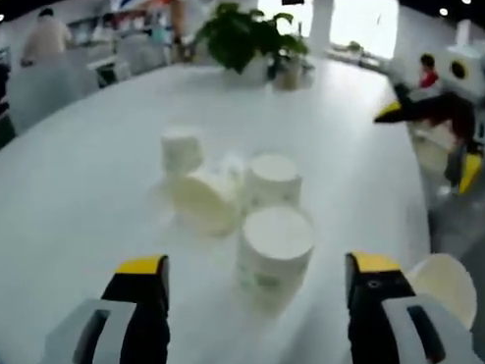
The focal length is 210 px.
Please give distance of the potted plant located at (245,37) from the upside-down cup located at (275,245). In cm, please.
62.0

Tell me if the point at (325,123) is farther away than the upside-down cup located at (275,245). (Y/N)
Y

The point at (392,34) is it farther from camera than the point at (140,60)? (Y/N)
Y

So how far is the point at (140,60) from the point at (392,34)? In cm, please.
504.2

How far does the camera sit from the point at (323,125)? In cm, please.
45.5

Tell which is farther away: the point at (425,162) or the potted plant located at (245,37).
point at (425,162)

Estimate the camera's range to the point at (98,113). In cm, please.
53.3

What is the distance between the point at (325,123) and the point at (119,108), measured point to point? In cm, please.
60.6

